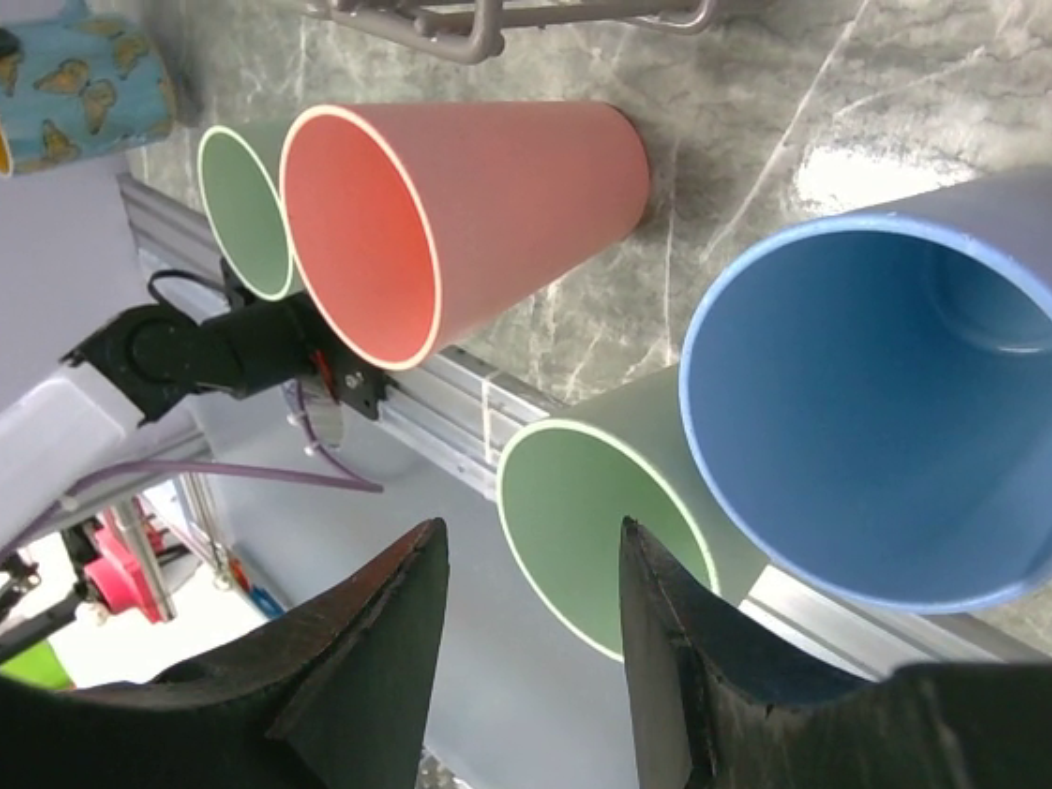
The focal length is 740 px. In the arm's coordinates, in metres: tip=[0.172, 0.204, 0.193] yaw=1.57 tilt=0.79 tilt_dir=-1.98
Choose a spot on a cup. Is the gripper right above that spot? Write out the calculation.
Cup: at (906, 370)
Spot straight below the gripper: (684, 432)
Error right in the image: about 0.023 m
Error up in the image: about -0.010 m (measured in the arm's xy plane; from this camera angle, the point appears above the landing spot)
Image right, in the arm's axes = (cos(yaw), sin(yaw)) = (cos(1.57), sin(1.57)) = (0.001, 1.000)
Image up, in the arm's axes = (-sin(yaw), cos(yaw)) = (-1.000, 0.001)
Move = error right * image right + error up * image up = 0.023 * (0.001, 1.000) + (-0.010) * (-1.000, 0.001) = (0.010, 0.023) m
Target = tip + move = (0.172, 0.204) + (0.010, 0.023) = (0.182, 0.227) m
Length of the move = sqrt(0.010^2 + 0.023^2) = 0.025 m
Lined up (within 0.02 m)? 0.025 >= 0.02, so no
